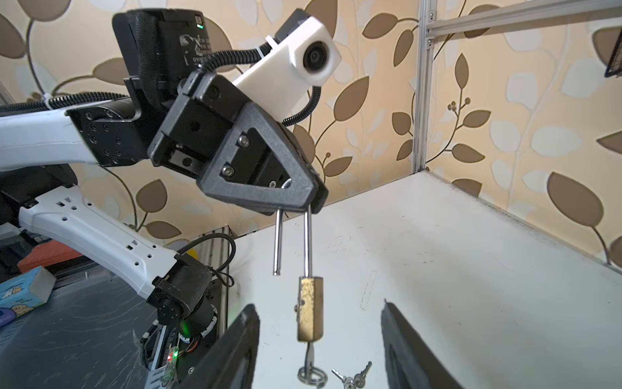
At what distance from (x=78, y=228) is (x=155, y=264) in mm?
107

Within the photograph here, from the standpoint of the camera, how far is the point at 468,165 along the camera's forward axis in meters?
0.652

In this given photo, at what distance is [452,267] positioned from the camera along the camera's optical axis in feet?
1.505

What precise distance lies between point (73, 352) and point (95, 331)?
3.9 centimetres

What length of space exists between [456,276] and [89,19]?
88.9 centimetres

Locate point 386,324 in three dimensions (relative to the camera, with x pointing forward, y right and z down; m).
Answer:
(0.087, 0.030, 0.048)

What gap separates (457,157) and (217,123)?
2.472ft

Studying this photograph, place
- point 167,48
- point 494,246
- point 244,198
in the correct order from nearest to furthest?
1. point 244,198
2. point 167,48
3. point 494,246

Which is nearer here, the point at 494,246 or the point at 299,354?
the point at 299,354

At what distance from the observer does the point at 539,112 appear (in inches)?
17.77

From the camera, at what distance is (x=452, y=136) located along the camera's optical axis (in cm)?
68.0

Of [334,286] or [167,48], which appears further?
[334,286]

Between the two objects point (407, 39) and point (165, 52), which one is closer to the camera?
point (165, 52)

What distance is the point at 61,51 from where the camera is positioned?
0.470 metres

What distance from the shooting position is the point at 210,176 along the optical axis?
0.489ft

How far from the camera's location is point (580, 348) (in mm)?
311

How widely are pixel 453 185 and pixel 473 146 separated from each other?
0.416 feet

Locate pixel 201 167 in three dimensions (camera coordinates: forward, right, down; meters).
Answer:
(0.160, -0.077, -0.018)

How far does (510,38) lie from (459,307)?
548 millimetres

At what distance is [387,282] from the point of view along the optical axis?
463 millimetres

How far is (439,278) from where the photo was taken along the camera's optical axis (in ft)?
1.465

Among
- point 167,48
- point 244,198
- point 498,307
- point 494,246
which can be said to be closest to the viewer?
point 244,198

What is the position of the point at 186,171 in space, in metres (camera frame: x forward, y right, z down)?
(0.157, -0.086, -0.015)
